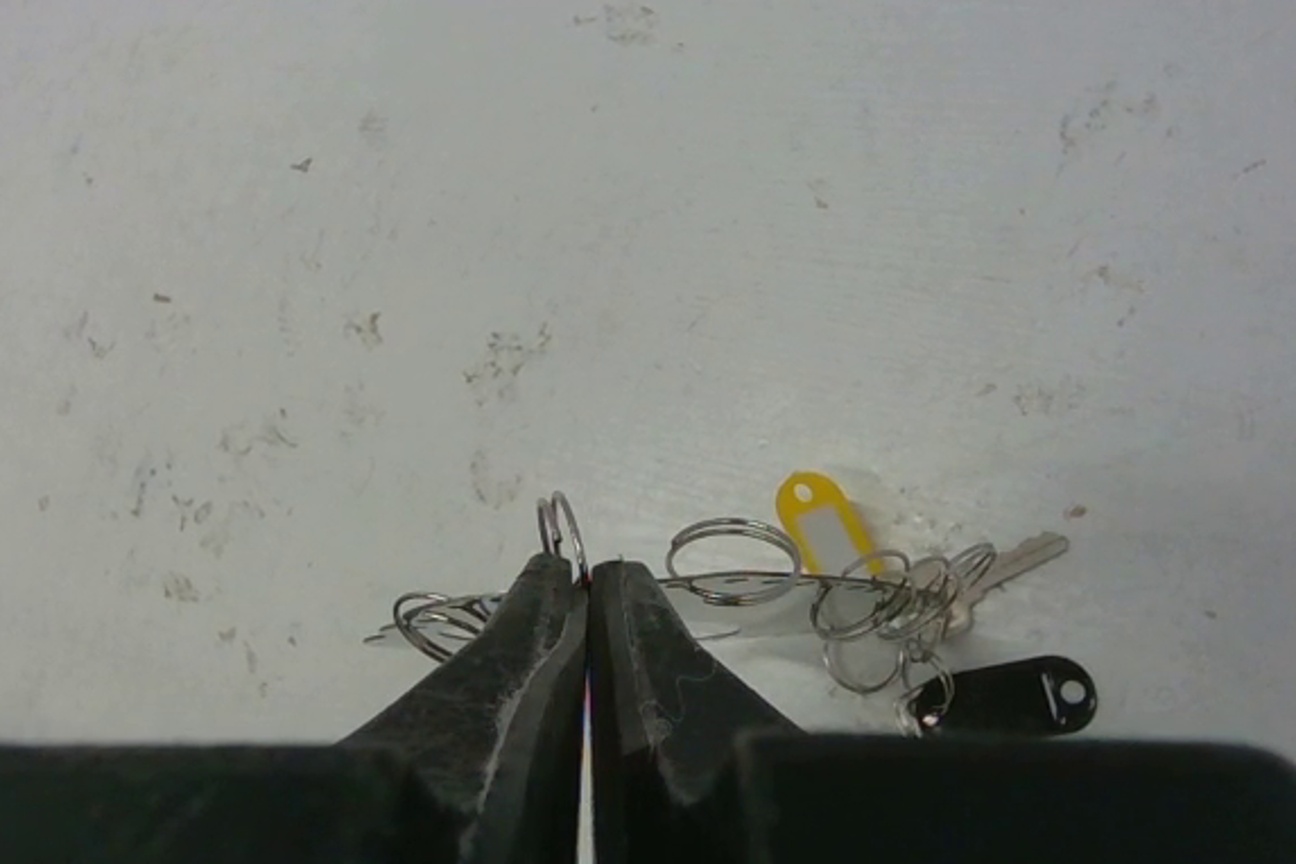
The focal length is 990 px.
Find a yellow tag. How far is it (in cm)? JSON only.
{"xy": [822, 521], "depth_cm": 31.3}
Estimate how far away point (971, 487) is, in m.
0.298
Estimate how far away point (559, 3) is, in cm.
40.6
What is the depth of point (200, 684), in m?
0.394
